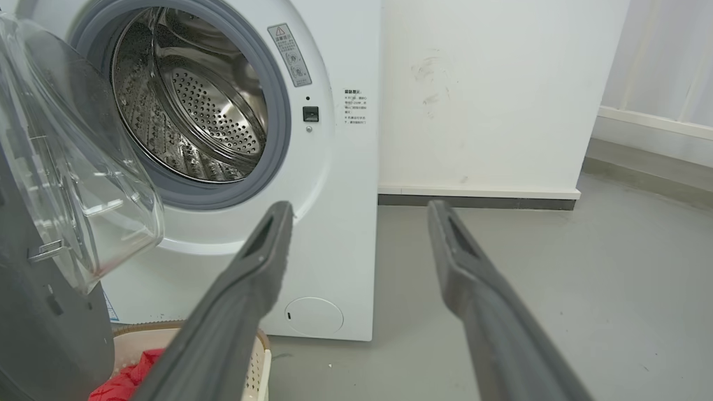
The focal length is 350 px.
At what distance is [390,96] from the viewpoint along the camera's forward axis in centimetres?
100.5

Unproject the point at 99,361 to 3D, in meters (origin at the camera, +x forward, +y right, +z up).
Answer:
(0.278, -0.211, -0.133)

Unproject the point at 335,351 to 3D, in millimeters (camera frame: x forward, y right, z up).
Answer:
(709, -45, -307)

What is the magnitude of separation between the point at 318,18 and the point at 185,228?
41.4cm

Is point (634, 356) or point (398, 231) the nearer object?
point (634, 356)

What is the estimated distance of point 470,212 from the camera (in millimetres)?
1169

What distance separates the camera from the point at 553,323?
76.4 cm

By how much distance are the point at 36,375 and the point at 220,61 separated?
2.485ft

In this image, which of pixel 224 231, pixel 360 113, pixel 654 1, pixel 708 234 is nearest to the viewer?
pixel 360 113

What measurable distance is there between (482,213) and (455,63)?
0.492 metres

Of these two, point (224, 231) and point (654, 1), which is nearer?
point (224, 231)

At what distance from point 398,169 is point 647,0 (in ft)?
3.954

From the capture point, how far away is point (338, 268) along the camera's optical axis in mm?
600

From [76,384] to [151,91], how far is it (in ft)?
2.435

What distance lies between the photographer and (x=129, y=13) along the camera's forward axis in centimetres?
47.6

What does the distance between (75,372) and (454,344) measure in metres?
0.653

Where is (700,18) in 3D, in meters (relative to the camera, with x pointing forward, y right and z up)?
(1.195, 1.252, 0.663)

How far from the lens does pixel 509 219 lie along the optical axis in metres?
1.133

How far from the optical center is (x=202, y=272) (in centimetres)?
62.7

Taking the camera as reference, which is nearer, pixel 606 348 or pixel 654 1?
pixel 606 348

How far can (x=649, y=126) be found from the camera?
141.6 cm

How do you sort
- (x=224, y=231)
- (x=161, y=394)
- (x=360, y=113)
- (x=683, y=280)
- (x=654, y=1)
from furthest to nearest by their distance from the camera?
1. (x=654, y=1)
2. (x=683, y=280)
3. (x=224, y=231)
4. (x=360, y=113)
5. (x=161, y=394)

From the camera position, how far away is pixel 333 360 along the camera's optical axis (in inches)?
27.24
